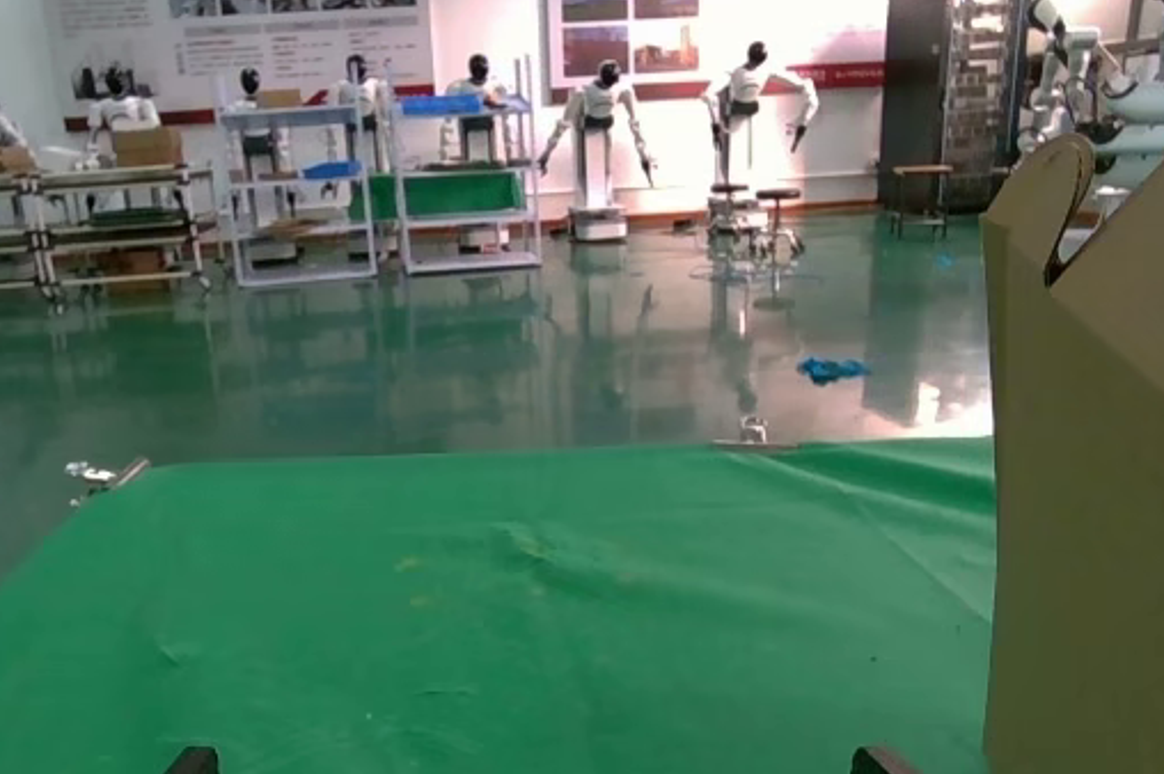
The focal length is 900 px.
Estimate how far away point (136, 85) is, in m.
5.842
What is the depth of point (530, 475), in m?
0.809
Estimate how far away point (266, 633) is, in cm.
59.4
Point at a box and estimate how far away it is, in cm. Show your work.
Position in the image: (140, 147)
Opposite edges: (113, 146), (182, 146)
Span in the image = 182 - 113 = 69 px
Actual span: about 38.2 cm
Distance from the camera = focal length * actual span / span in the image = 900 * 38.2 / 69 = 498.3 cm
